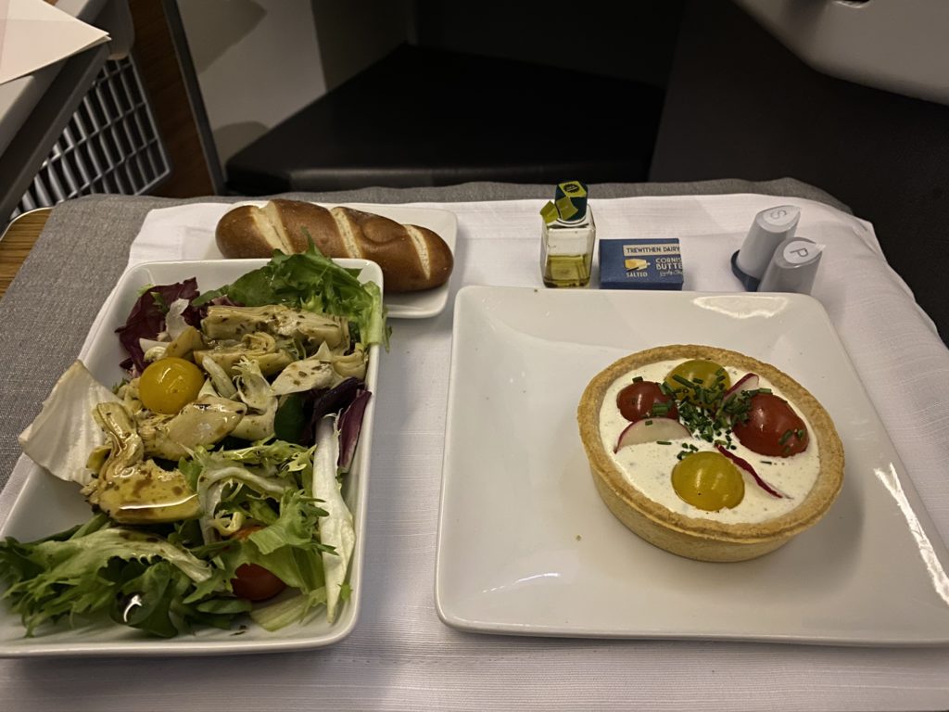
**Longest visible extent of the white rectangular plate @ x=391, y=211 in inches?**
5.8

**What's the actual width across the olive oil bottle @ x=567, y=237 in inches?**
1.1

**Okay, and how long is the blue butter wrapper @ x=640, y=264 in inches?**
1.6

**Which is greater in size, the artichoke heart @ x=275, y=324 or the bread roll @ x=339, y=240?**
bread roll

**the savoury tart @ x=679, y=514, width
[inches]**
4.1

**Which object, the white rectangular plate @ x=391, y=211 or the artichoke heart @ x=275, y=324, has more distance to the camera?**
white rectangular plate

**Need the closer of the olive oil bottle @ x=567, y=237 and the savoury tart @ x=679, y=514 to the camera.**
savoury tart

